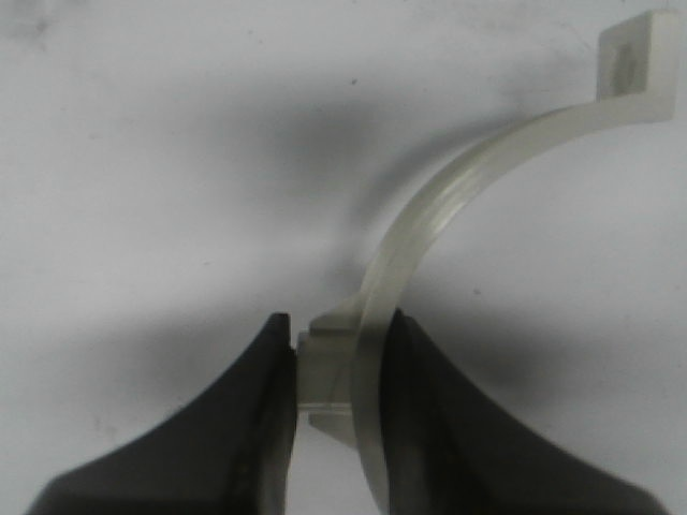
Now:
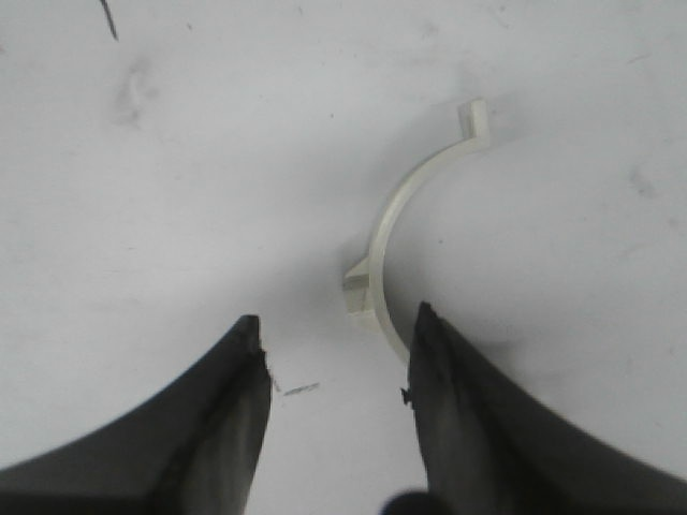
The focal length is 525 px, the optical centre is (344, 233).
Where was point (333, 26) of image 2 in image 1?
out of view
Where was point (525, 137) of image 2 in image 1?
[622, 162]
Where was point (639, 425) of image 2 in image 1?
out of view
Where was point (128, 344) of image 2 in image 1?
out of view
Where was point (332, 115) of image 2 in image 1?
[354, 82]
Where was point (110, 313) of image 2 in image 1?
out of view
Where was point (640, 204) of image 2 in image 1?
out of view
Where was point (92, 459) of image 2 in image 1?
on the gripper
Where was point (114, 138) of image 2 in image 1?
[1, 60]
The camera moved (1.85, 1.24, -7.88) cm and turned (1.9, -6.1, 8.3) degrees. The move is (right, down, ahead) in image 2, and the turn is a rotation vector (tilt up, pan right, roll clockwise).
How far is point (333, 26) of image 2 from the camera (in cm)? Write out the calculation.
Match in image 1: out of view, so can't triangulate
Depth ~ 22.9 cm
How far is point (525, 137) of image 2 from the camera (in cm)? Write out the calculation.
Match in image 1: (622, 162)
Lens distortion: small
Corrected for the turn = (622, 162) rotated by (-1.9, 6.1, -8.3) degrees = (683, 130)
Shift in x = 683 - 525 = 158 px
Pixels from centre = 683 - 344 = 339 px
Depth = (focal length * move right - pixels from centre * move ahead) / shift = (525 * 1.85 - 339 * (-7.88)) / 158 = (971.25 - (-2671.32)) / 158 = 3642.57 / 158 = 23.1 cm
